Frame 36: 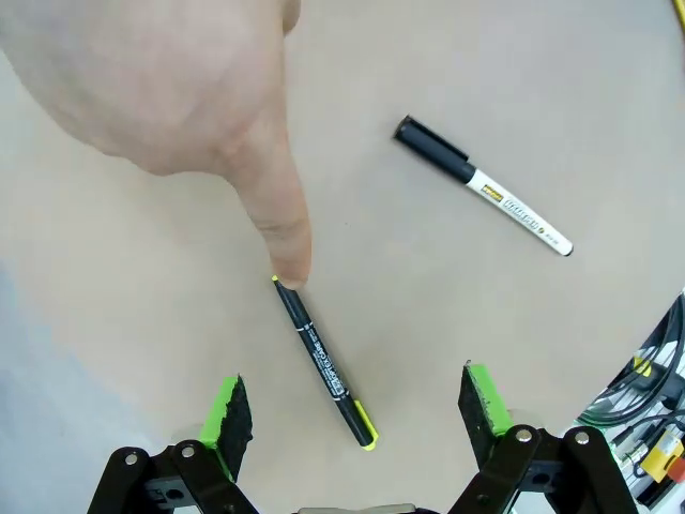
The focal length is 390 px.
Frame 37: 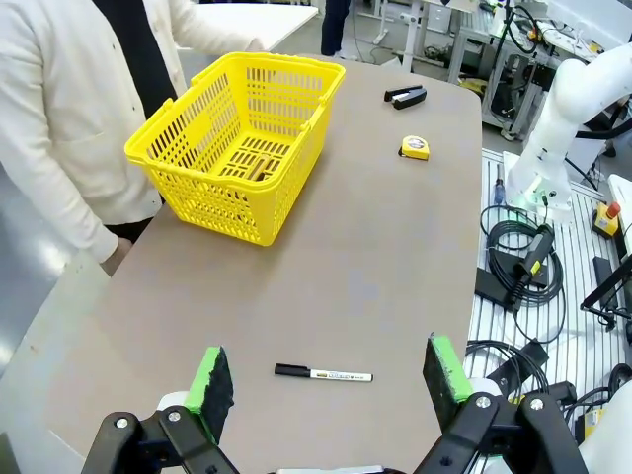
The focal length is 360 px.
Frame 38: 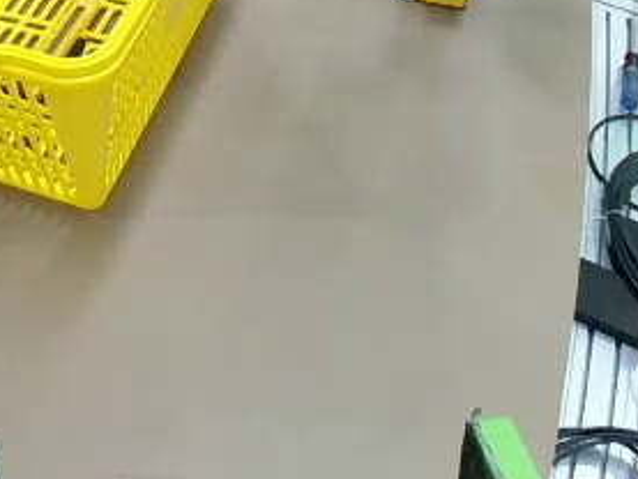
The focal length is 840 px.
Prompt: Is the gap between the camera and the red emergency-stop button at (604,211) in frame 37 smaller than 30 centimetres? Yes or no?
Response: No.

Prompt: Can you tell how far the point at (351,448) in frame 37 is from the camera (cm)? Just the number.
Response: 41.9

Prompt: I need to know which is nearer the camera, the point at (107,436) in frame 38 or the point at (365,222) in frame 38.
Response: point at (107,436) in frame 38

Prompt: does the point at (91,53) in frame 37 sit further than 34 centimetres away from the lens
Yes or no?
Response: Yes.

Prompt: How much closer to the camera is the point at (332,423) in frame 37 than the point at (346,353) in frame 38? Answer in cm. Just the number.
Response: 11.7

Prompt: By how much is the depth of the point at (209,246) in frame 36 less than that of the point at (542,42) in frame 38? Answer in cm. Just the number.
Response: 53.2

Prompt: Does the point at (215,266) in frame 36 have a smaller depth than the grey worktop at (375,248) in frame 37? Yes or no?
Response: Yes.

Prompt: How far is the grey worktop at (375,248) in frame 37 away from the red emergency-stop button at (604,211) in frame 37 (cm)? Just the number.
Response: 77.2

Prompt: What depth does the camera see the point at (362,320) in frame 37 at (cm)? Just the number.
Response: 53.1

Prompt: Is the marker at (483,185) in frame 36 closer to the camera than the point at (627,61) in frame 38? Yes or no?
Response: Yes.

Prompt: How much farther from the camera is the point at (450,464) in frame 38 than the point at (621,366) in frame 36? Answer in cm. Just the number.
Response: 27.2

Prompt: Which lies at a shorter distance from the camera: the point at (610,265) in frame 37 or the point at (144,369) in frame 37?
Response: point at (144,369) in frame 37

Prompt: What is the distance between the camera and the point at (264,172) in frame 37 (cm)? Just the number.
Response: 70.5

